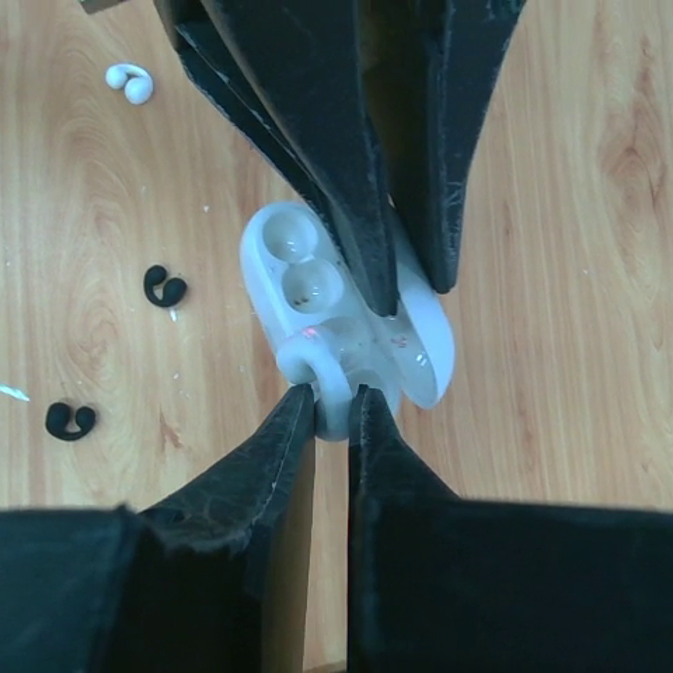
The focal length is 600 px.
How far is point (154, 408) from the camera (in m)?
0.370
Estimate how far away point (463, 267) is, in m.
0.416
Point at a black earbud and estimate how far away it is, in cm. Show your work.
Location: (60, 410)
Opposite edges: (47, 418), (92, 426)
Size in the image = √((92 − 47)² + (426 − 418)²) = 46 px
Real size ≈ 2.5 cm
Depth = focal length × real size ÷ size in the image = 600 × 2.5 ÷ 46 = 32.6 cm
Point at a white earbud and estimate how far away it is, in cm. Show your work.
Location: (126, 76)
Opposite edges: (111, 66), (150, 96)
Size in the image = √((150 − 111)² + (96 − 66)²) = 49 px
Real size ≈ 2.9 cm
Depth = focal length × real size ÷ size in the image = 600 × 2.9 ÷ 49 = 35.5 cm
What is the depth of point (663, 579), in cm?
3.1
